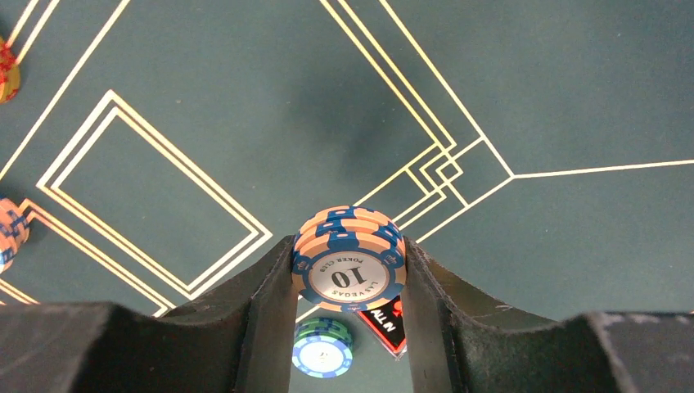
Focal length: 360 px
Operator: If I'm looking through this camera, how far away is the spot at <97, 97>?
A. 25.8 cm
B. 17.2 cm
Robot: B
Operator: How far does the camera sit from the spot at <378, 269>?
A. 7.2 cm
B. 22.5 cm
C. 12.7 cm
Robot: C
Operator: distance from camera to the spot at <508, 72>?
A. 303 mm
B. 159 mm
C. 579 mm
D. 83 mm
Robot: B
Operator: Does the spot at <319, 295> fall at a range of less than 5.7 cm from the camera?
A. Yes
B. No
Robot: B
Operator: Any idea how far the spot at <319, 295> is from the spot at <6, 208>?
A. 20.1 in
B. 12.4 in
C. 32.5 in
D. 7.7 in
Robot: D
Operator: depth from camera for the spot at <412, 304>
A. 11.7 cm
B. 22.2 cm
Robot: A
